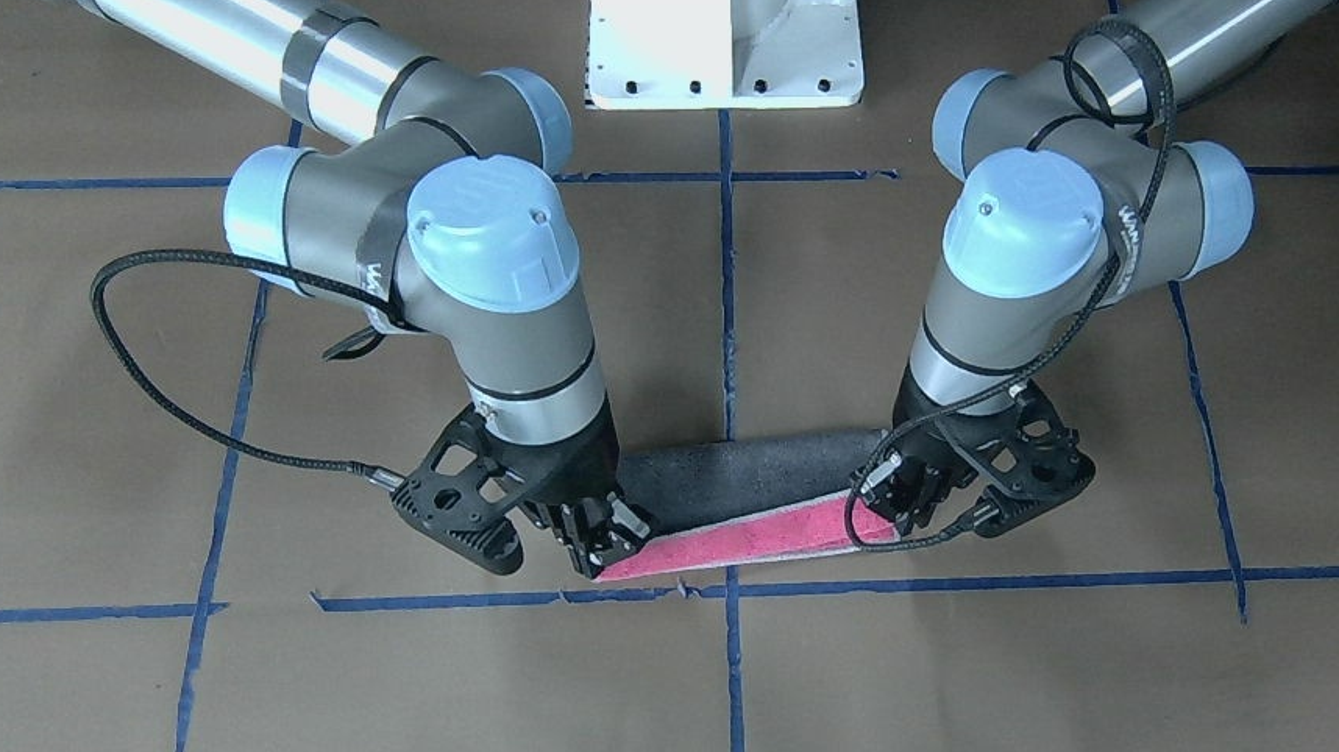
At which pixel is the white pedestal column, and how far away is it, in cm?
(696, 0), 100.5 cm
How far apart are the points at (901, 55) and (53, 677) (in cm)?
89.7
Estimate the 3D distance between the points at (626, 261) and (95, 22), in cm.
57.4
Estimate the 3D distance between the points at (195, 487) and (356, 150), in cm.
40.1
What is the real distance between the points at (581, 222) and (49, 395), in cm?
45.4
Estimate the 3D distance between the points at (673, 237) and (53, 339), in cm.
52.0
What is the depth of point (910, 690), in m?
0.808
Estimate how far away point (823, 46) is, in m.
1.048
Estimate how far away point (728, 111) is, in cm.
102.5
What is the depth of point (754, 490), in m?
0.860
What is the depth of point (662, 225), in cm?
97.0
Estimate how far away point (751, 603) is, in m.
0.832
